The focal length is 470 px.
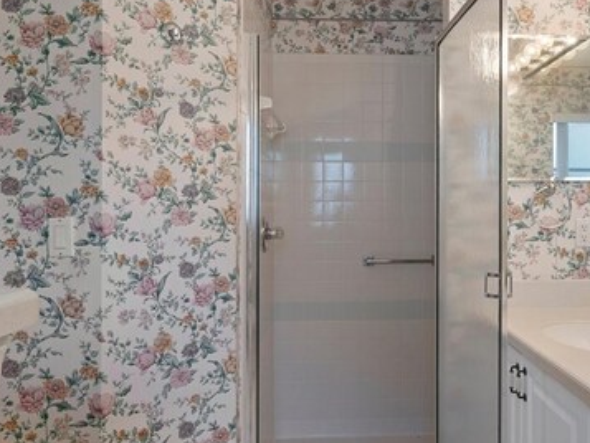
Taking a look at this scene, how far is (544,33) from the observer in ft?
5.61

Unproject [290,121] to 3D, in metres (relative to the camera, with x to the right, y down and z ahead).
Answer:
(-0.01, -0.56, 2.69)

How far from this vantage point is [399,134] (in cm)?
263

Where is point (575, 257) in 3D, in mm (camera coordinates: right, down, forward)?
(1105, 140, 1690)

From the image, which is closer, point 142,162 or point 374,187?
point 142,162

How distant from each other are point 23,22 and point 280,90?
1.34 meters

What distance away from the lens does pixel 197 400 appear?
1.68m

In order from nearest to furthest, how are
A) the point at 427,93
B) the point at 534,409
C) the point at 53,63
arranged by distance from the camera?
the point at 534,409
the point at 53,63
the point at 427,93

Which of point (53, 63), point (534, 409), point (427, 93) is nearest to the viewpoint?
point (534, 409)

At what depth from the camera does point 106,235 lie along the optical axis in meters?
1.56

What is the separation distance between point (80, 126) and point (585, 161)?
176 cm

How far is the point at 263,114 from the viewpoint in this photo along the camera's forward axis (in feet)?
7.30

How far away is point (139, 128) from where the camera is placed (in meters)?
1.59

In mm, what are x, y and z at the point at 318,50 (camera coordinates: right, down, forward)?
(152, -984, 2735)

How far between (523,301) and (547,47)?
100 centimetres

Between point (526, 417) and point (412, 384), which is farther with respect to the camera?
point (412, 384)

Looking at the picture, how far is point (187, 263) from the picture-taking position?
5.40ft

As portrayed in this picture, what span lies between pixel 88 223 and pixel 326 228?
54.3 inches

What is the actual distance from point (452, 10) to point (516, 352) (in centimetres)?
131

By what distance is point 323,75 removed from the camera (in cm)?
267

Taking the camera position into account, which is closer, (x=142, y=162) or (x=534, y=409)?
(x=534, y=409)

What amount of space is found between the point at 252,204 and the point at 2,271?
0.82 meters

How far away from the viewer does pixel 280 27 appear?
2762 millimetres
